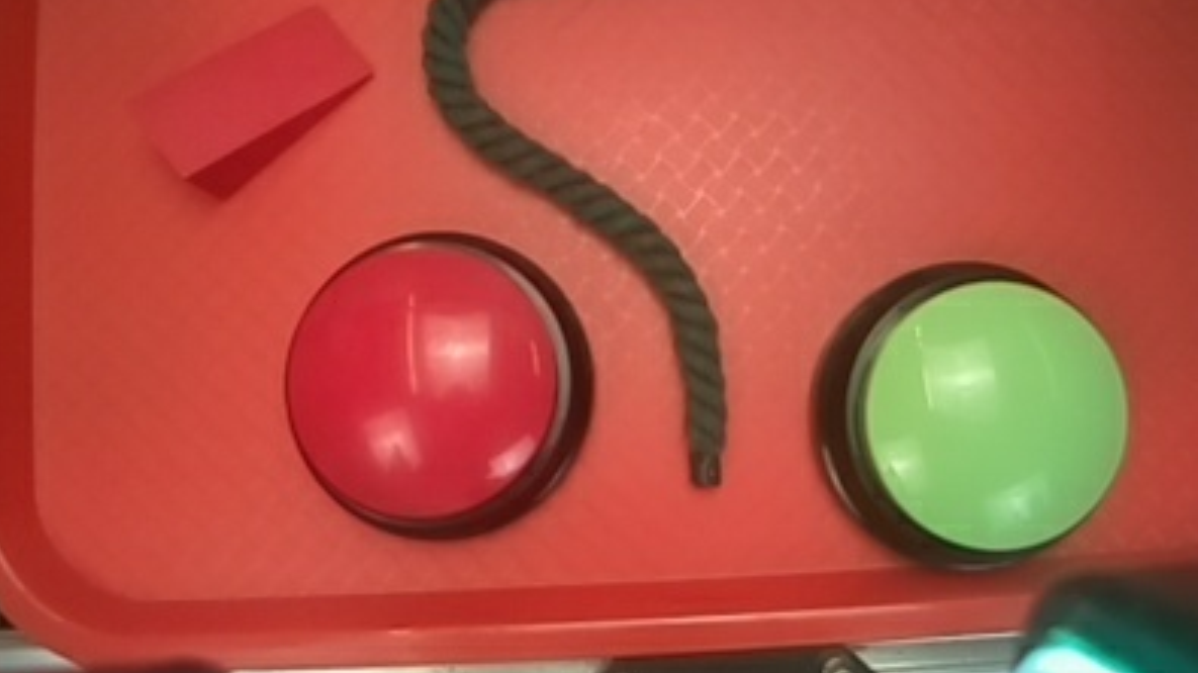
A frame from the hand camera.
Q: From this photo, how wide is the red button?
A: 8.3cm or so.
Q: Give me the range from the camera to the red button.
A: Depth: 26.4cm.
